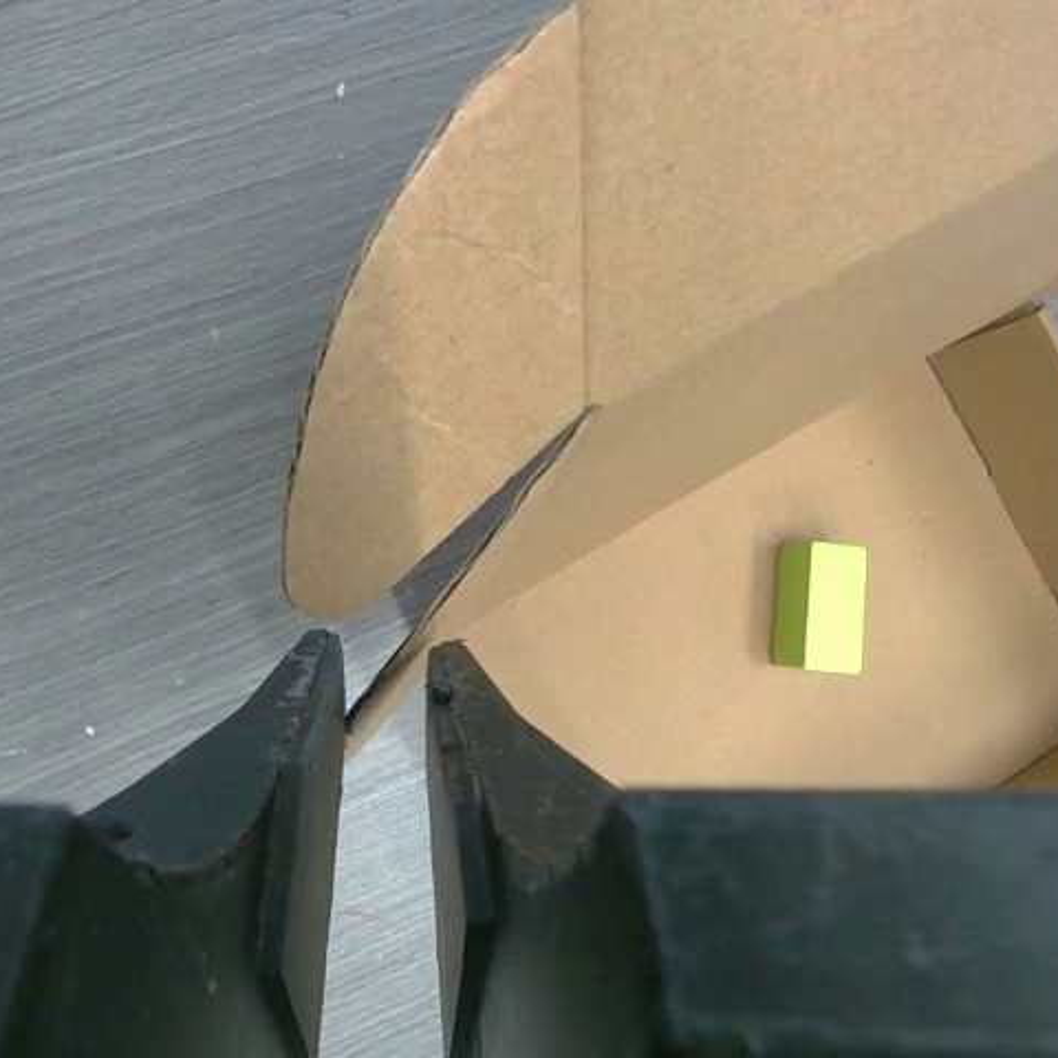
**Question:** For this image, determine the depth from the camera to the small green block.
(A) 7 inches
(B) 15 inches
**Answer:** B

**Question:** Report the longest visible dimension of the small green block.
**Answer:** 2 inches

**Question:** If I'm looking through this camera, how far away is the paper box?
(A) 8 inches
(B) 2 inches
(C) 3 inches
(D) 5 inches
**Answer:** D

